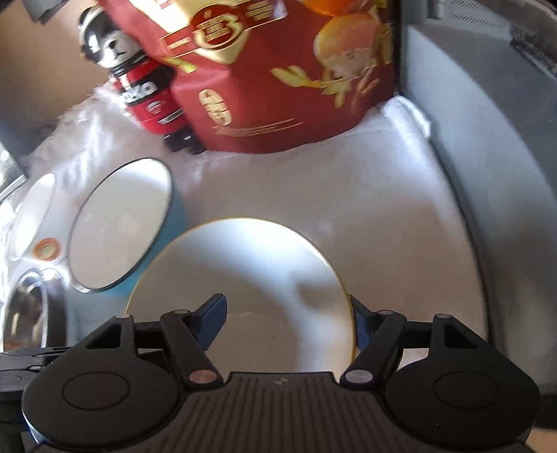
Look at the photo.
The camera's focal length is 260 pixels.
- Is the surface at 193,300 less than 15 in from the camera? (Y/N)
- Y
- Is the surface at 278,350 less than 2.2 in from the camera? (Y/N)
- N
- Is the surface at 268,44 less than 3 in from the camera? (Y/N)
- N
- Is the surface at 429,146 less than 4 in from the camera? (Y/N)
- N
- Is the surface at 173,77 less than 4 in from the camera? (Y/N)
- N
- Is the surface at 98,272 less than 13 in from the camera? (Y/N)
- Y
